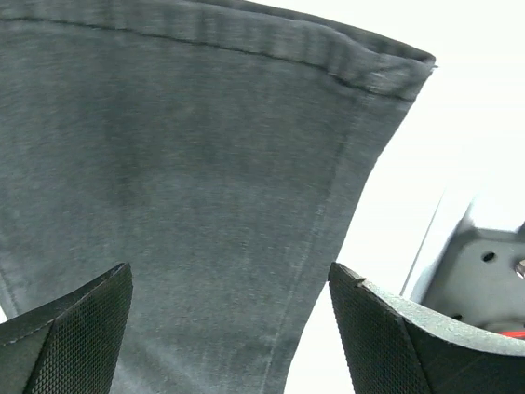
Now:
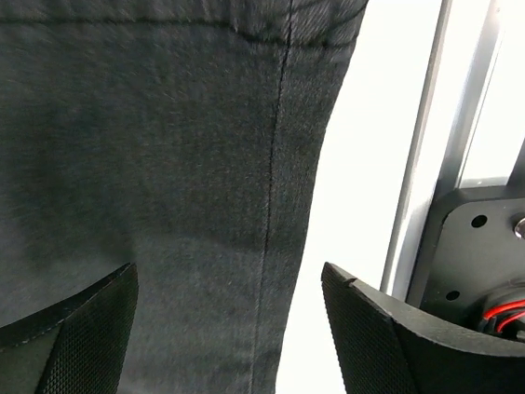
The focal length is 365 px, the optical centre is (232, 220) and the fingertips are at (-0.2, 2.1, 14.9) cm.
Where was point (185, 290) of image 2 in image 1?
[233, 272]
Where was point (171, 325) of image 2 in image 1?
[213, 301]
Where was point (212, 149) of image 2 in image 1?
[287, 159]
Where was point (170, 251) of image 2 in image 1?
[230, 236]
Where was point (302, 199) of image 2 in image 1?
[348, 212]
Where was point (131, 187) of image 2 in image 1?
[214, 177]
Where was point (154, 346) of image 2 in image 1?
[192, 317]
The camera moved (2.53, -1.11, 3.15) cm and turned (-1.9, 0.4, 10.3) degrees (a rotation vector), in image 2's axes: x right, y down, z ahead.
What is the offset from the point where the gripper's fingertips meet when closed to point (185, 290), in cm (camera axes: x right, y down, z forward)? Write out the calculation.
Match in image 1: (233, 272)
Lens distortion: small
With the camera's turn undone = (233, 272) rotated by (1.9, -0.4, -10.3) degrees = (239, 259)
Parallax in x = 239 - 185 = 54 px
Pixels from centre = 239 - 232 = 7 px
Depth = (focal length · move right - pixels from centre · move ahead) / parallax = (365 · 2.53 - 7 · 3.15) / 54 = (923.45 - 22.05) / 54 = 901.4 / 54 = 16.7 cm
Right of the camera = (x - centre x) · depth / focal length = (185 - 232) · 16.7 / 365 = -2.2 cm
Down from the camera = (y - centre y) · depth / focal length = (290 - 220) · 16.7 / 365 = 3.2 cm
Offset = (right, down, depth) - fingertips = (-2.2, 3.2, 16.7) - (-0.2, 2.1, 14.9) = (-2.0, 1.1, 1.8) cm
Would closing now pinch that exact spot? no
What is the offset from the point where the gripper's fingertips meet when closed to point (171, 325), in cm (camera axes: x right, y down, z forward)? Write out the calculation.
Match in image 1: (213, 301)
Lens distortion: small
With the camera's turn undone = (213, 301) rotated by (1.9, -0.4, -10.3) degrees = (224, 291)
Parallax in x = 224 - 171 = 53 px
Pixels from centre = 224 - 232 = -8 px
Depth = (focal length · move right - pixels from centre · move ahead) / parallax = (365 · 2.53 - (-8) · 3.15) / 53 = (923.45 - (-25.2)) / 53 = 948.65 / 53 = 17.9 cm
Right of the camera = (x - centre x) · depth / focal length = (171 - 232) · 17.9 / 365 = -3.0 cm
Down from the camera = (y - centre y) · depth / focal length = (325 - 220) · 17.9 / 365 = 5.1 cm
Offset = (right, down, depth) - fingertips = (-3.0, 5.1, 17.9) - (-0.2, 2.1, 14.9) = (-2.8, 3.0, 3.0) cm
Would closing now pinch that exact spot? no
